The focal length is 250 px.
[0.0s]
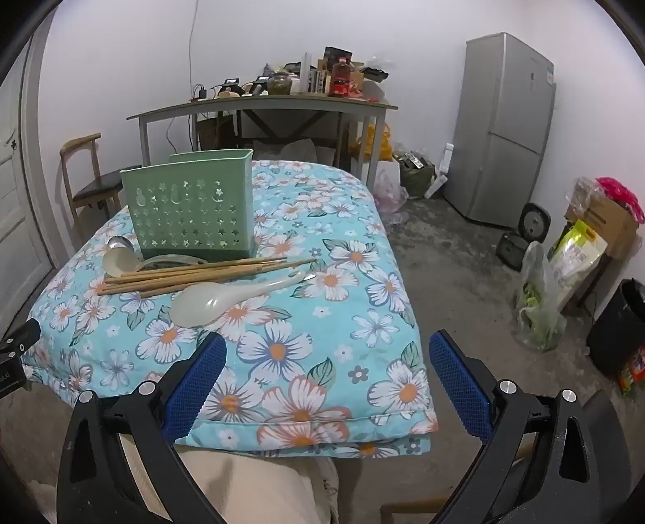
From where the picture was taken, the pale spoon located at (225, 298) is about 26.7 centimetres away.
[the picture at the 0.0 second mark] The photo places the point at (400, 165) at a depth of 179.9 centimetres.
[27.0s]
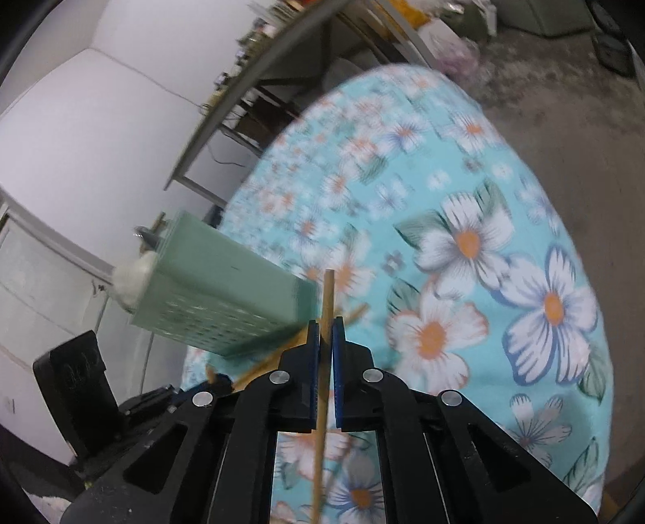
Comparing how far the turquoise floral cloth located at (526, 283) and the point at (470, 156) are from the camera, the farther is the point at (470, 156).
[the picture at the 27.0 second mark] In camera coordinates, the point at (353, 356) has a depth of 8.8 centimetres.
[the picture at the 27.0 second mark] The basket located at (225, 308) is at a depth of 18.3 centimetres.
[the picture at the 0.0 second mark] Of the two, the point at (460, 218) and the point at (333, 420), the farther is the point at (460, 218).
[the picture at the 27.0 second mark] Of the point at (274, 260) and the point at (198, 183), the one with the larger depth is the point at (198, 183).
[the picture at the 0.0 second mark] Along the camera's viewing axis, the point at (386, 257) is 36.2 centimetres out.
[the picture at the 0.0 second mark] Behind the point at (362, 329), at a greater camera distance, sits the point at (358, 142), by 150.0 centimetres.
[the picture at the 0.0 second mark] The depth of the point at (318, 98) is 77.0 centimetres.
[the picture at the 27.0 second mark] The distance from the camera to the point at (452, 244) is 14.4 centimetres.
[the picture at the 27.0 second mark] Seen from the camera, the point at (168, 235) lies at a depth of 14.6 centimetres.
